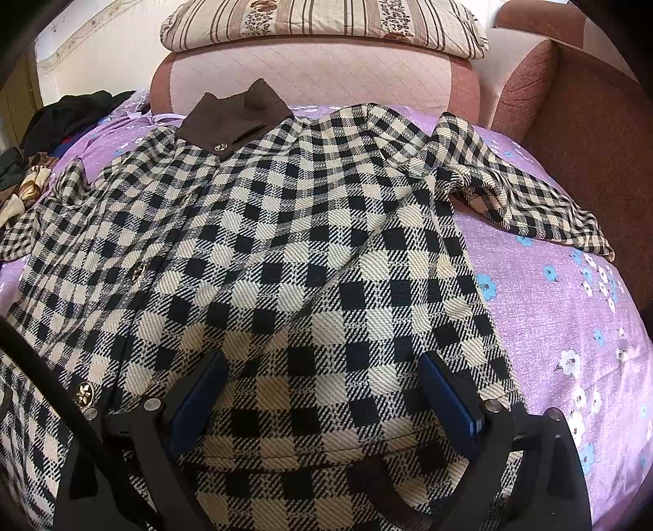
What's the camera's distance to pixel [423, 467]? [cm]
7.3
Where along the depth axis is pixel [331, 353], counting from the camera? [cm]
9.9
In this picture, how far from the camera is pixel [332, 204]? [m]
0.158
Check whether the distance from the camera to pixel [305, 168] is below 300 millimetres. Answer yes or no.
yes
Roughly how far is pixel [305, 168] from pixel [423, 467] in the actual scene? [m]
0.209
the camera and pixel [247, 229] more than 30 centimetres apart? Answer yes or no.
no
